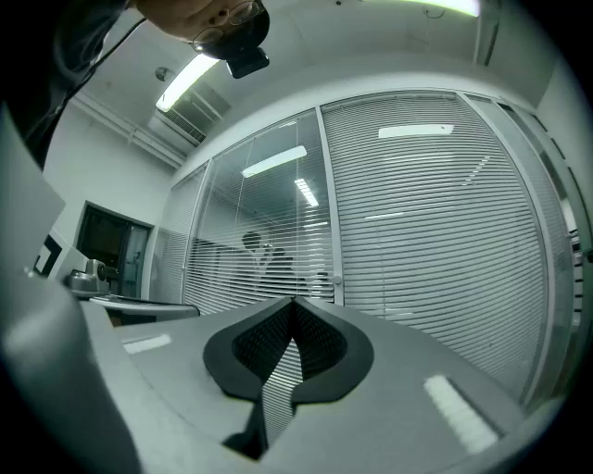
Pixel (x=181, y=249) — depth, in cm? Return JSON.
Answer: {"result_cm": 105.4}
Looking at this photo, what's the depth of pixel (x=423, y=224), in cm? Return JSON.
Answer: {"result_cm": 45.7}
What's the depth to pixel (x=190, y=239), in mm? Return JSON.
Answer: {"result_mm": 1023}
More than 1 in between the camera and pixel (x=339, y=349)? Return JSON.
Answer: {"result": true}
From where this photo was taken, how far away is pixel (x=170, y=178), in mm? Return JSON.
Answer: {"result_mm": 1950}
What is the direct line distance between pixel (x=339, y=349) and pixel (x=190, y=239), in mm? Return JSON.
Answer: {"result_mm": 1337}
